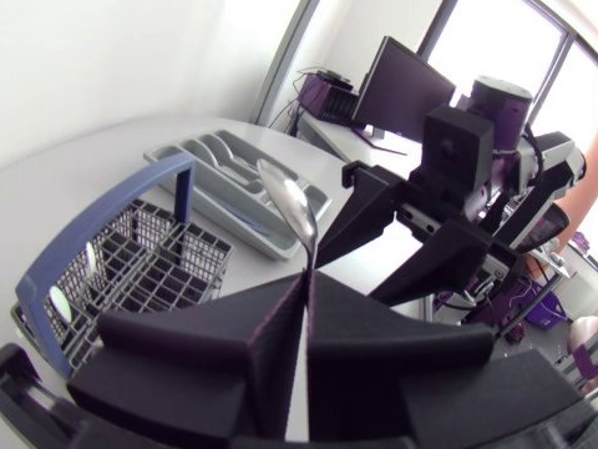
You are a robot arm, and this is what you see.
nearer to lens (pixel (354, 57) / pixel (123, 156))	Pixel (123, 156)
pixel (112, 100) vs pixel (340, 233) depth delta	15.8 inches
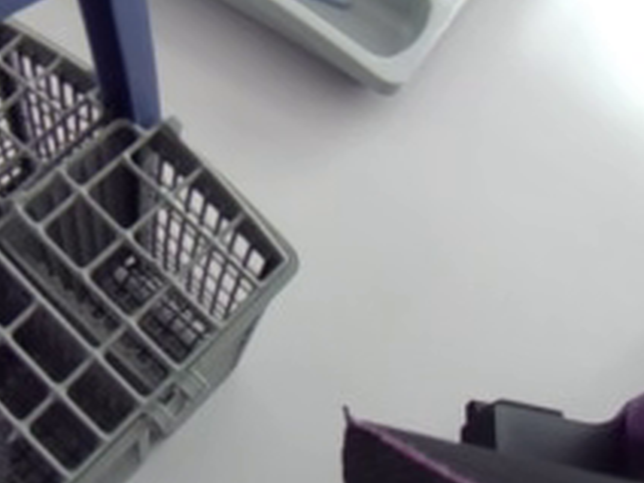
nearer to lens (pixel (551, 211) / pixel (575, 25))	Pixel (551, 211)
pixel (633, 299) vs pixel (171, 372) depth delta	7.9 inches
